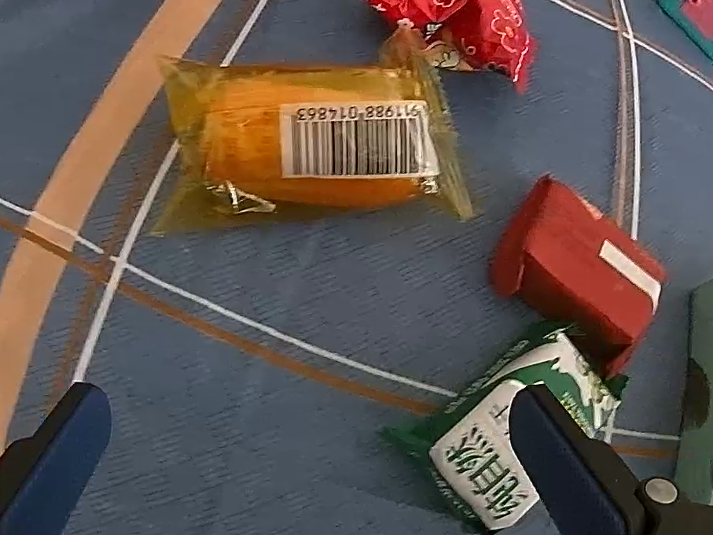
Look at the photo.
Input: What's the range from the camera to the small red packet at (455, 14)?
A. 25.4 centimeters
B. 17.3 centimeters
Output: B
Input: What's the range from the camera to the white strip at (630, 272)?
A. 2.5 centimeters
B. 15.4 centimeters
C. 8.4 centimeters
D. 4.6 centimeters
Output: B
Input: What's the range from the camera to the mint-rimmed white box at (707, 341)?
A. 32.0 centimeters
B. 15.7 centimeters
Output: B
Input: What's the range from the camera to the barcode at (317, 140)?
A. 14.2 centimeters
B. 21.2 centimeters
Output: A
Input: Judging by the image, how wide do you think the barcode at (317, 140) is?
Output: 2.3 centimeters
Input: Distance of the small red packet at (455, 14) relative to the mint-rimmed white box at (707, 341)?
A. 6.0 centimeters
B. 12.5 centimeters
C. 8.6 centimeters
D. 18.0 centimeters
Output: D
